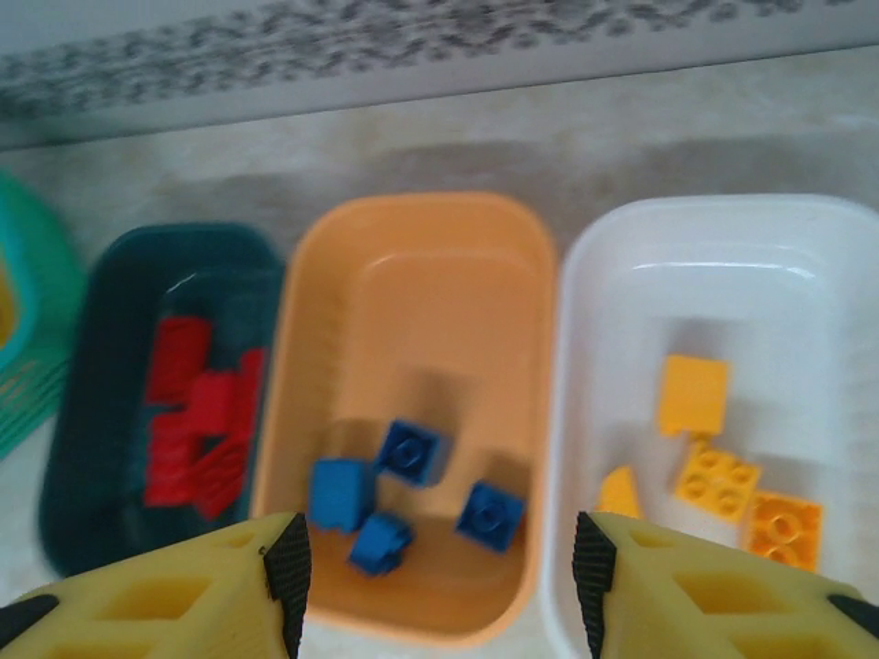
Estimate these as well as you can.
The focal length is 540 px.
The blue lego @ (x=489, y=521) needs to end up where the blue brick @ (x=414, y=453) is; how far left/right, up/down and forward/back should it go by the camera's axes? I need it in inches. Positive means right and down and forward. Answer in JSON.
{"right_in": -1.7, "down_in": -1.5, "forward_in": 0.0}
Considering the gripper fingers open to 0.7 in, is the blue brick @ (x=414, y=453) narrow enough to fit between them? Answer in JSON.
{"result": false}
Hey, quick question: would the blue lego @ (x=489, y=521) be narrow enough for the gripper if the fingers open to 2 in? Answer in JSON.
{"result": true}
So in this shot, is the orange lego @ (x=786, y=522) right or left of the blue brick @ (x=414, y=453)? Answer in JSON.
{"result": "right"}
